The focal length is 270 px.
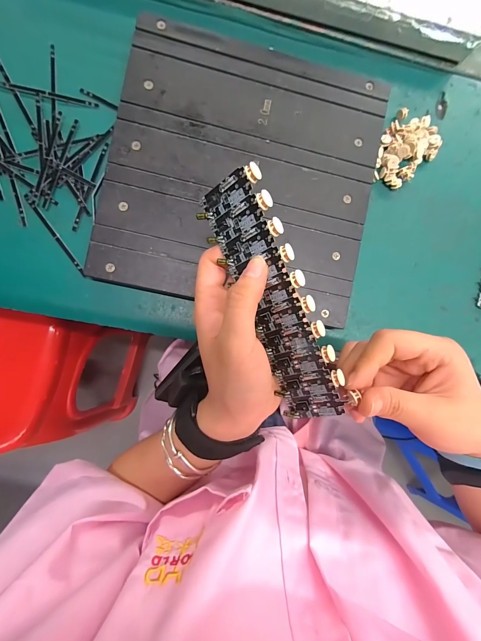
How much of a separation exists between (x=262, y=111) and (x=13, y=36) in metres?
0.222

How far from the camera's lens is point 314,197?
0.248 metres

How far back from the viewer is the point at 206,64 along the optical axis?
9.48 inches

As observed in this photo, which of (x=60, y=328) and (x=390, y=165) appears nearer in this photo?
(x=390, y=165)

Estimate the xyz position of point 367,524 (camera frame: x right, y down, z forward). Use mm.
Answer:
(99, 159, 210)

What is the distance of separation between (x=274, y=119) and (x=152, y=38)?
0.398 feet

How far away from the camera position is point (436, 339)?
16.8 centimetres

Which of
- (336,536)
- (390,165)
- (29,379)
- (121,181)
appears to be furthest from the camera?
(29,379)

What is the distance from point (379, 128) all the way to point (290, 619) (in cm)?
37.0

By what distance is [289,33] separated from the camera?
0.262 meters

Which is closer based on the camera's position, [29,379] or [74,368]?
[29,379]

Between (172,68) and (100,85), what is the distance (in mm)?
67

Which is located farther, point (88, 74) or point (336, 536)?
point (88, 74)

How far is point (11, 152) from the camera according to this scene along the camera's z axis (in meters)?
0.238

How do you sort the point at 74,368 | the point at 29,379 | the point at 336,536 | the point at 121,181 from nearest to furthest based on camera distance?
the point at 336,536 < the point at 121,181 < the point at 29,379 < the point at 74,368

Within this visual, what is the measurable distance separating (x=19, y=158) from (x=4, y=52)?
0.093 m

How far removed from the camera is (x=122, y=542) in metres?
0.198

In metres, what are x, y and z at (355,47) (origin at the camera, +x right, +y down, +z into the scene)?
(0.110, -0.261, 0.268)

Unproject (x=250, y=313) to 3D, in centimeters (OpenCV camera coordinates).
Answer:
(0.5, -0.4, 15.4)

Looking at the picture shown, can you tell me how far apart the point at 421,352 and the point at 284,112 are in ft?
0.753

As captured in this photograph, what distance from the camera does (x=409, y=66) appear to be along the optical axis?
10.71 inches

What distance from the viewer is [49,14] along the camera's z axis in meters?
0.245

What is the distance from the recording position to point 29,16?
0.244 m
